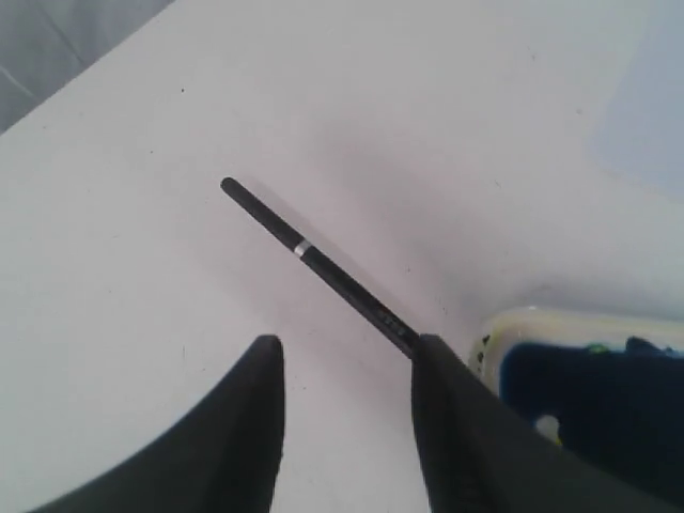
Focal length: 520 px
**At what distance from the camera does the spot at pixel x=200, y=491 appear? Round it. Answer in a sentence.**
The range from the camera to the spot at pixel x=200, y=491 is 6 centimeters.

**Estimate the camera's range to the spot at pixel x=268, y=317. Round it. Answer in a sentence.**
Relative to the camera, the spot at pixel x=268, y=317 sits at a depth of 29 centimeters.

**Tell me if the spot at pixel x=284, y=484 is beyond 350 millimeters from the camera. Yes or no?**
No.

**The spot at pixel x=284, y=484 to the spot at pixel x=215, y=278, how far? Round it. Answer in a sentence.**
The straight-line distance between the spot at pixel x=284, y=484 and the spot at pixel x=215, y=278 is 11 centimeters.

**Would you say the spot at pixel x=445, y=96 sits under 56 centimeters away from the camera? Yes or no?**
Yes.

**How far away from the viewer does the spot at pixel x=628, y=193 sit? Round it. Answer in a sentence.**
The spot at pixel x=628, y=193 sits 29 centimeters from the camera.

